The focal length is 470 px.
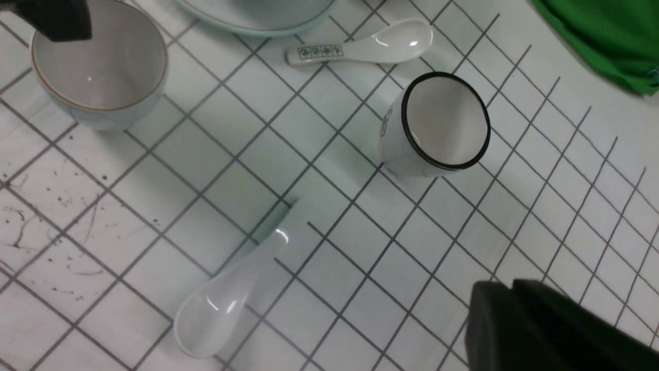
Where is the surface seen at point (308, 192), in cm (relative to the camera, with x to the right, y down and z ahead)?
(-2.5, -0.1, 38.9)

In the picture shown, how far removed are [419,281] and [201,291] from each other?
0.609ft

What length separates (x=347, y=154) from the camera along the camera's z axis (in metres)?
0.410

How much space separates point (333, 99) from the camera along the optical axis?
1.367 feet

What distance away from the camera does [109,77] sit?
347 millimetres

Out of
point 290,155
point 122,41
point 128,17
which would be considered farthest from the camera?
point 290,155

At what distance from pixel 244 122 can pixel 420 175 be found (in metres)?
0.151

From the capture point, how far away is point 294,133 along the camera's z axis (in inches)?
15.58

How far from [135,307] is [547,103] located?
45.1cm

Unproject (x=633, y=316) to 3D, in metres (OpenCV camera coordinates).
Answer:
(0.309, 0.128, 0.491)

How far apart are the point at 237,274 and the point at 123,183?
105mm

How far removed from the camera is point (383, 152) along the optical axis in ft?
1.290

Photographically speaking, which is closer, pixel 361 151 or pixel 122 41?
pixel 122 41

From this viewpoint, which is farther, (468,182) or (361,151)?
(468,182)

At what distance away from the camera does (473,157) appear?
36.3 cm

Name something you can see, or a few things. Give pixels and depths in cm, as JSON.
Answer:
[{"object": "plain white spoon", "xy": [231, 294], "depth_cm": 34.1}]

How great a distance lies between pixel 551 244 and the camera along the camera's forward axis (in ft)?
1.548

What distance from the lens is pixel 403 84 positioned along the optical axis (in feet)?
1.468
